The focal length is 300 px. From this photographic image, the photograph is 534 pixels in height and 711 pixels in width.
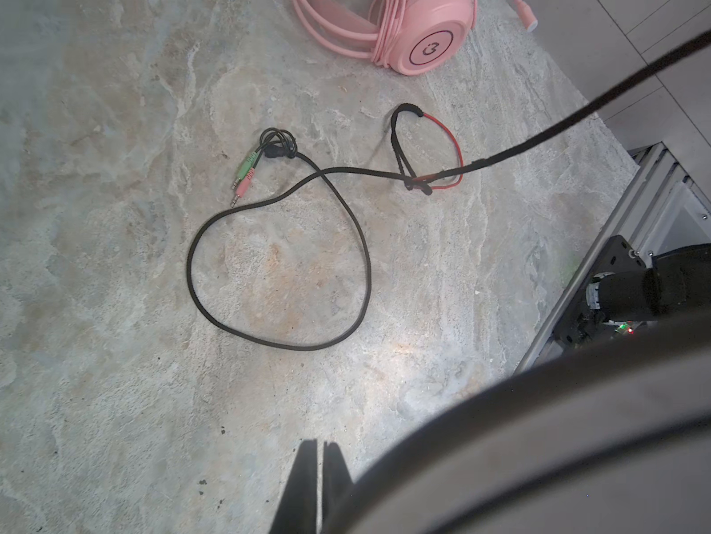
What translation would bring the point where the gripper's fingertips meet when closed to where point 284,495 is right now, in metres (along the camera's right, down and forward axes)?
(-0.004, -0.005, -0.024)

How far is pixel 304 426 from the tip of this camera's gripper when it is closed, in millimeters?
247

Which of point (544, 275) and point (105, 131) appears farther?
point (544, 275)

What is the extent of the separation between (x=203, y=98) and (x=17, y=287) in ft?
0.850

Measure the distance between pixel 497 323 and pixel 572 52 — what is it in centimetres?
47.8

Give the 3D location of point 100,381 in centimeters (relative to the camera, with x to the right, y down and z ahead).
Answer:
(-24.2, 10.1, 24.9)

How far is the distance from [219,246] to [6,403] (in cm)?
22.8

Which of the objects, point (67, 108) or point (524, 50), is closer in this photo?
point (67, 108)

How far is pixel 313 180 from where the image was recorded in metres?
0.365

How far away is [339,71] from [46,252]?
38.5 cm

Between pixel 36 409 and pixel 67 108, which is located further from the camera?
pixel 67 108

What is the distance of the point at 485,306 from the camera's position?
0.420m

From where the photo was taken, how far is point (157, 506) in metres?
0.248

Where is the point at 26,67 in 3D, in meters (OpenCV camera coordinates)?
(-0.336, -0.192, 0.274)

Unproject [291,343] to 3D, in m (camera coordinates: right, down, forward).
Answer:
(-0.073, 0.080, 0.320)

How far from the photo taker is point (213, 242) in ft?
1.014

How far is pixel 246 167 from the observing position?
1.084ft

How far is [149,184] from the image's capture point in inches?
11.65

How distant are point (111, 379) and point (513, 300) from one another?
1.595 ft

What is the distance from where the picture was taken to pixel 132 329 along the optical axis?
266 millimetres

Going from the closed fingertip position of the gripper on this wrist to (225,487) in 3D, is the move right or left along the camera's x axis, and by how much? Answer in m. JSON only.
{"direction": "left", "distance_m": 0.116}

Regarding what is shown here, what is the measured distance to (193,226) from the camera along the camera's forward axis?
11.99 inches

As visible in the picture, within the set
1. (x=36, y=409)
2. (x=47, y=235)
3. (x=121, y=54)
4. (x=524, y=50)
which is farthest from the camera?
(x=524, y=50)

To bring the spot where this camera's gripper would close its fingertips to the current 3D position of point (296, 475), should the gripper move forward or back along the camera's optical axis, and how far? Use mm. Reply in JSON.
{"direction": "back", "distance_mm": 17}

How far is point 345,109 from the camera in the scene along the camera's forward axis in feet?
1.305

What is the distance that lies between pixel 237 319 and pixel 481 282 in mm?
318

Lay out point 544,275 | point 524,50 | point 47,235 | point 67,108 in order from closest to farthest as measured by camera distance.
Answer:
point 47,235, point 67,108, point 544,275, point 524,50
